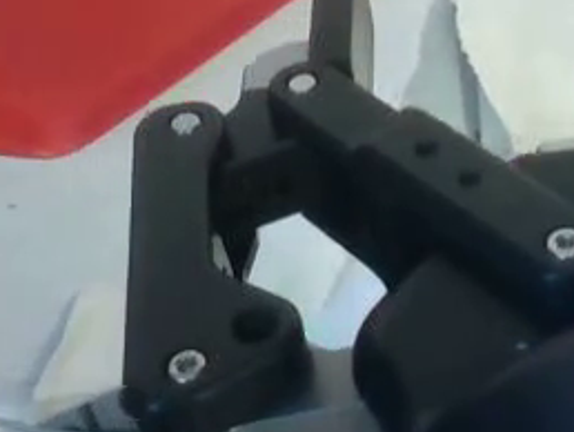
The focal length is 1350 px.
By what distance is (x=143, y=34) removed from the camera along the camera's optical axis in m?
0.67

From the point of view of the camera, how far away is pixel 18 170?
75.5 cm

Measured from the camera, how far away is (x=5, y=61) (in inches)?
27.01

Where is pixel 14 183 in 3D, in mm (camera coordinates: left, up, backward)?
(149, 18, -763)

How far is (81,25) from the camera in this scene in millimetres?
668

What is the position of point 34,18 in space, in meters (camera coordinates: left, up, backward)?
(0.121, 0.095, -0.663)

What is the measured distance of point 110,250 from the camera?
813 millimetres

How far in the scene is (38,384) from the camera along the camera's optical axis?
0.91 m

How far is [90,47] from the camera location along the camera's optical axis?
0.68 metres

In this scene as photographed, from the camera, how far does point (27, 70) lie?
691mm

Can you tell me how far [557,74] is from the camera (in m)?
0.70

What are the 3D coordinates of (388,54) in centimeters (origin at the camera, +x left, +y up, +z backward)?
(-5.1, 8.2, -68.4)
